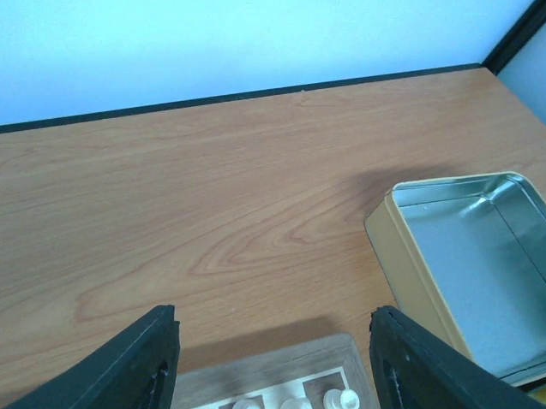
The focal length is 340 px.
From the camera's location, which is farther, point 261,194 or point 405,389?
point 261,194

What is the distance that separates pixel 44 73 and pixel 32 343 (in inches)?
10.06

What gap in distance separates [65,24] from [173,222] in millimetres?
206

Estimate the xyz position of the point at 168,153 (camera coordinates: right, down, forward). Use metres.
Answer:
(-0.111, -0.054, 0.355)

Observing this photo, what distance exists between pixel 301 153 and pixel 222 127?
0.317 feet

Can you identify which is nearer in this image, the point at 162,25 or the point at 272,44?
the point at 162,25

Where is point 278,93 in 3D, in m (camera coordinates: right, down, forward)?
(0.007, -0.150, 0.454)

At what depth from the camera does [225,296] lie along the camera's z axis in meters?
0.287

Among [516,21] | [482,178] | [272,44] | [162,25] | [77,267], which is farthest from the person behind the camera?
[516,21]

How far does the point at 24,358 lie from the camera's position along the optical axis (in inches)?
9.21

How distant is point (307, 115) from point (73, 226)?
293 mm

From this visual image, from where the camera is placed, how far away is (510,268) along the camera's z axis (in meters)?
0.364

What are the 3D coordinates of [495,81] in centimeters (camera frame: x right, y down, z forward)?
(38.5, -21.3, 57.8)

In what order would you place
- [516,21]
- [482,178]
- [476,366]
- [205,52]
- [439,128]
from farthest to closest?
[516,21]
[439,128]
[205,52]
[482,178]
[476,366]

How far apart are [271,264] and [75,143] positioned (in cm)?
23.3

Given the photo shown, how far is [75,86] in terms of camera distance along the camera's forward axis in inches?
14.01

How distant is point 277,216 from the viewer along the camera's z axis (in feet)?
1.118

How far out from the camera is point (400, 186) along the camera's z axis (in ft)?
1.072

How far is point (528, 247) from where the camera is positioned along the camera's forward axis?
373 millimetres

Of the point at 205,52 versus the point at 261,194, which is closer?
the point at 261,194

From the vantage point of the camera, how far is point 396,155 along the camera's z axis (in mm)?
427

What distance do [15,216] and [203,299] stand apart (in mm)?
178

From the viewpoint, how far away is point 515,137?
0.502 meters
